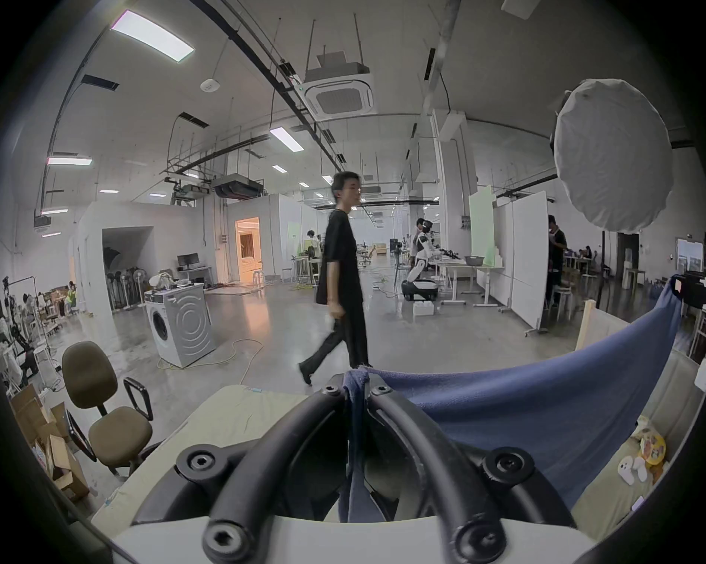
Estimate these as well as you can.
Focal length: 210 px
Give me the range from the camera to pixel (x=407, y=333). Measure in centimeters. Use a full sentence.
Pixel (x=407, y=333) sits 268.9 centimeters from the camera.
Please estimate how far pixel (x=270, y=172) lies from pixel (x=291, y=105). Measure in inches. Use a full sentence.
As the crow flies, pixel (x=270, y=172) to pixel (x=291, y=105) is 175.4 inches.
